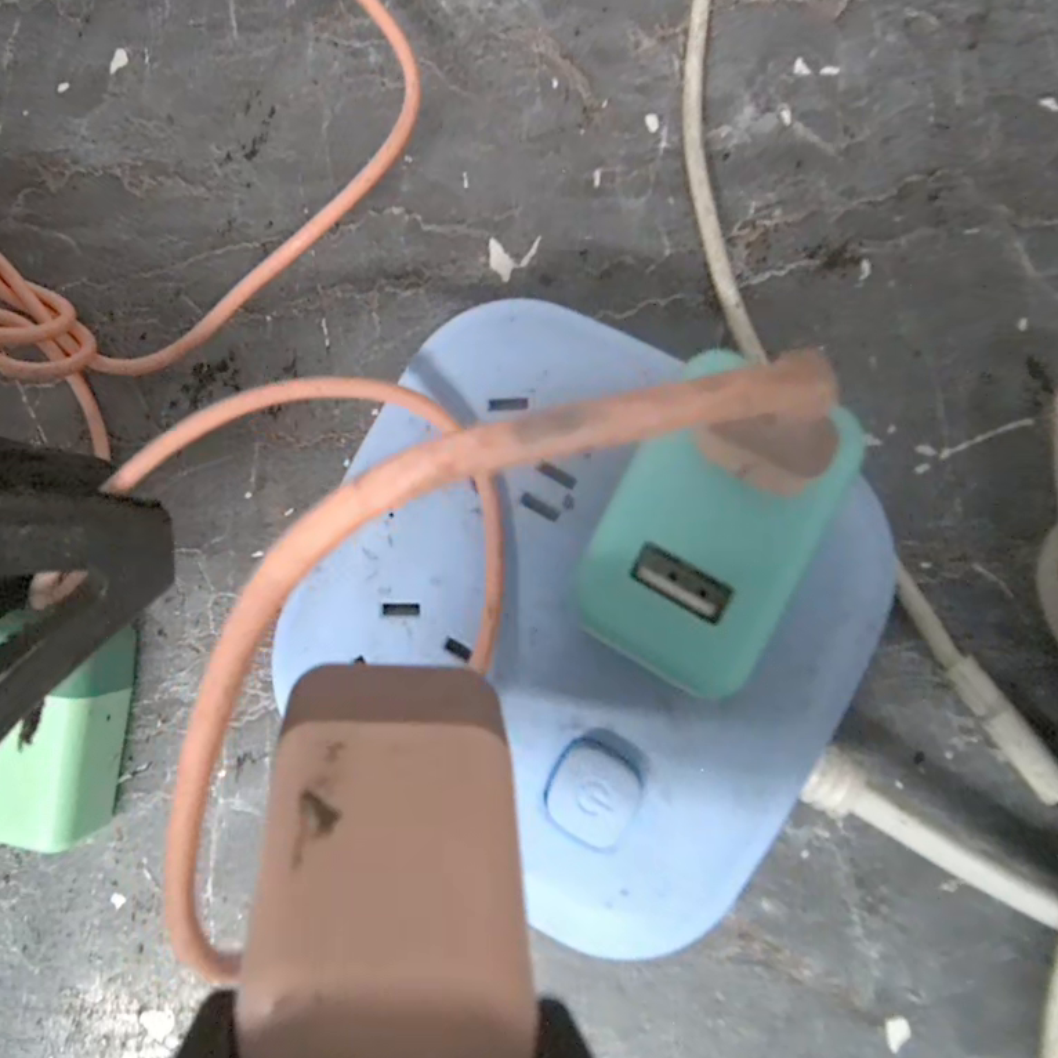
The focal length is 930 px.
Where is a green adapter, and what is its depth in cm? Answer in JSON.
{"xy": [705, 539], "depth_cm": 12.0}
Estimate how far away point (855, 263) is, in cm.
19.0
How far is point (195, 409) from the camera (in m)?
0.222
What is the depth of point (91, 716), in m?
0.198
